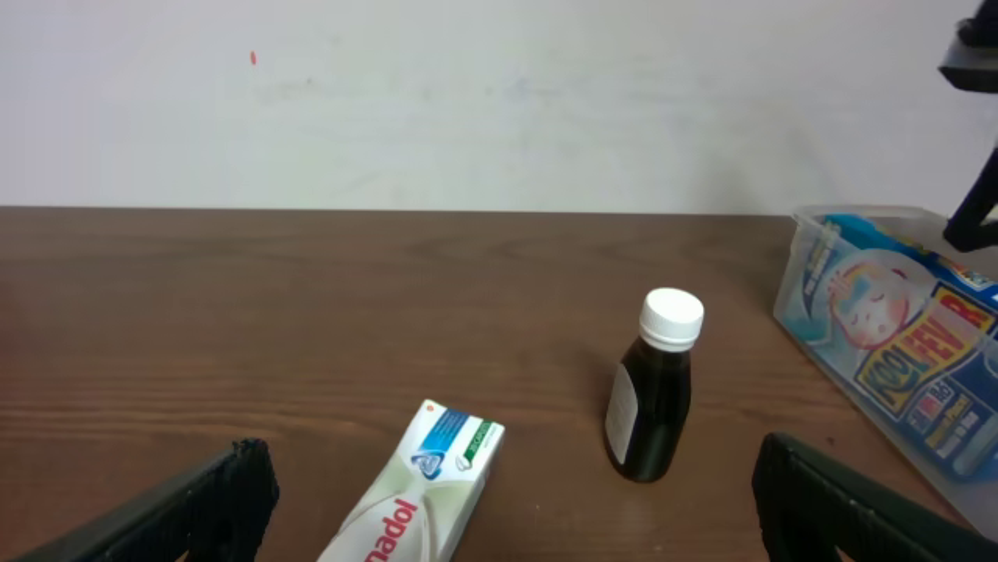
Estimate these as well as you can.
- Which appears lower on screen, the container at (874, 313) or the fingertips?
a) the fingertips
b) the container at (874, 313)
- a
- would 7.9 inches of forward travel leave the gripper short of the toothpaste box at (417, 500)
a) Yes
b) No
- b
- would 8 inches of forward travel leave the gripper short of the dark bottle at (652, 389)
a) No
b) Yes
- a
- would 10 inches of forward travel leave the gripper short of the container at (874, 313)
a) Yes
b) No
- b
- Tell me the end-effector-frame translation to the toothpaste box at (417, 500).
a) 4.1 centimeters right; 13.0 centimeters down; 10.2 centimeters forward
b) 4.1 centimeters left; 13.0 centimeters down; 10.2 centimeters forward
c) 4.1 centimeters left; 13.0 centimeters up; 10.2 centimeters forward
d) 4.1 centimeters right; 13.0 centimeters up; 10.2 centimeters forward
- b
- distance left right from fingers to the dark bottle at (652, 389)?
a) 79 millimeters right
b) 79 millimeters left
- a
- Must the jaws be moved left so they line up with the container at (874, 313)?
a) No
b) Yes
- a
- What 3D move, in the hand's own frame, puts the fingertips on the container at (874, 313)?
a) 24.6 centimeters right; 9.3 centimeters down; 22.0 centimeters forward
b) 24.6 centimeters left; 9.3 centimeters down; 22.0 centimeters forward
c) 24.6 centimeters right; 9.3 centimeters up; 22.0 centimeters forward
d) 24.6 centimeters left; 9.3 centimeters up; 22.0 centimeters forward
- a
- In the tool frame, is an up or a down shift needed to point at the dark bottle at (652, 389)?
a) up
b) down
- b
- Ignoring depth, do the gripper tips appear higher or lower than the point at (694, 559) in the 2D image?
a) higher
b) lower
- a
